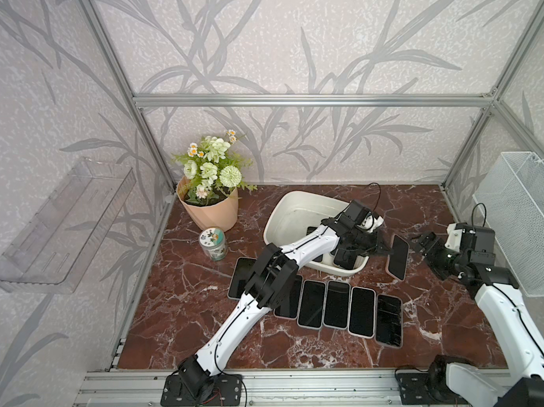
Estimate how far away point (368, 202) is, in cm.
118.2
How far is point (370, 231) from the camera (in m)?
0.90
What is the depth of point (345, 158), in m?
1.18
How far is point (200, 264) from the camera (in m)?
0.98
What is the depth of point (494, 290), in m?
0.53
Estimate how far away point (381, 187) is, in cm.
122.9
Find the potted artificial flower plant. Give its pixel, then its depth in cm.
(208, 191), 95.1 cm
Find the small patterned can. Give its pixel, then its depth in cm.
(213, 241), 94.9 cm
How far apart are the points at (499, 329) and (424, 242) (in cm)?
27.2
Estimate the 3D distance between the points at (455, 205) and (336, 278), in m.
0.64
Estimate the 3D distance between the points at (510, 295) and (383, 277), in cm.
45.2
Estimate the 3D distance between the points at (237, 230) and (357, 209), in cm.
47.2
